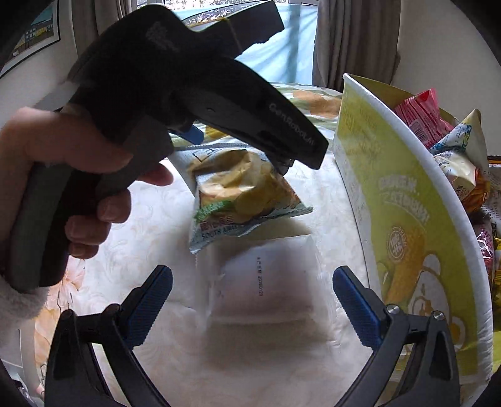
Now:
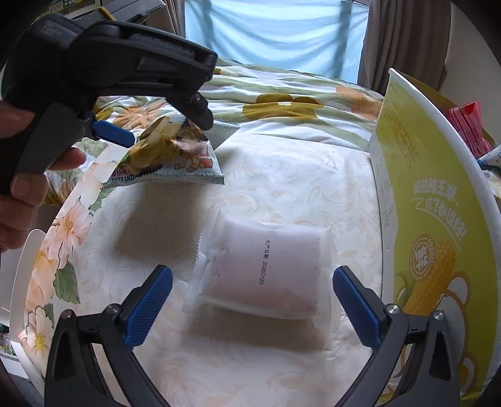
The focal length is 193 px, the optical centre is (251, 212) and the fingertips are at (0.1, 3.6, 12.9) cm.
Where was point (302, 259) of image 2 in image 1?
[291, 266]
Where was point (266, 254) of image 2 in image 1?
[260, 269]
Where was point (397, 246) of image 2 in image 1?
[374, 237]
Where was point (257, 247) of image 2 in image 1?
[250, 265]
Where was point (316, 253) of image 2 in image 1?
[303, 259]
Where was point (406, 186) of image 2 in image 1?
[372, 183]
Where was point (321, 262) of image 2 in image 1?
[308, 266]
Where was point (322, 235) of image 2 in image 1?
[304, 242]
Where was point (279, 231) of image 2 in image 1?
[266, 247]
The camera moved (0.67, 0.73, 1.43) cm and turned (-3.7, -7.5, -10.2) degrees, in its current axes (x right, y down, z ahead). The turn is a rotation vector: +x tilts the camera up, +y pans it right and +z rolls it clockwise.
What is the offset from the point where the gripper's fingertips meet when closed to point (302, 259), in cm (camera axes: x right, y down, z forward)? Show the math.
In image 1: (291, 266)
Lens distortion: small
Corrected for the turn = (291, 266) rotated by (3.7, 7.5, 10.2) degrees = (308, 263)
Shift in x = 308 − 302 = 6 px, too small to triangulate
Depth by eye ≈ 11.0 cm
Right of the camera ≈ 3.1 cm
Down from the camera ≈ 2.8 cm
From the fingertips = (right, down, depth) − fingertips = (3.1, 2.8, 11.0) − (0.1, 3.6, 12.9) = (3.0, -0.8, -1.9) cm
Is that point where the fingertips would close? maybe
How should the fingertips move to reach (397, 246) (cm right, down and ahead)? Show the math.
In image 1: (374, 237)
Lens distortion: too large to triangulate
Depth by eye ≈ 11.5 cm
Right of the camera ≈ 11.3 cm
Down from the camera ≈ 2.7 cm
From the fingertips = (right, down, depth) − fingertips = (11.3, 2.7, 11.5) − (0.1, 3.6, 12.9) = (11.2, -0.9, -1.4) cm
Is that point where the fingertips would close? no
